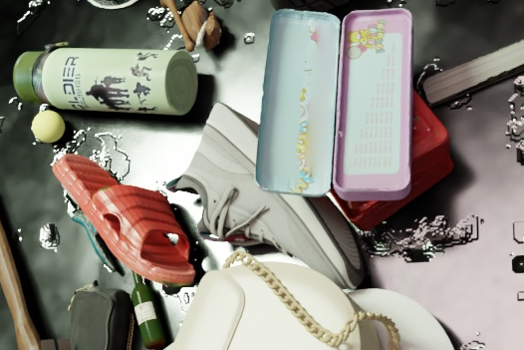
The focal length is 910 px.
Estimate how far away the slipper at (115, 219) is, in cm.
102.8
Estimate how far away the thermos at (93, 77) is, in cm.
111.0
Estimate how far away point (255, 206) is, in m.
0.92
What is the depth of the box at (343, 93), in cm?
89.2
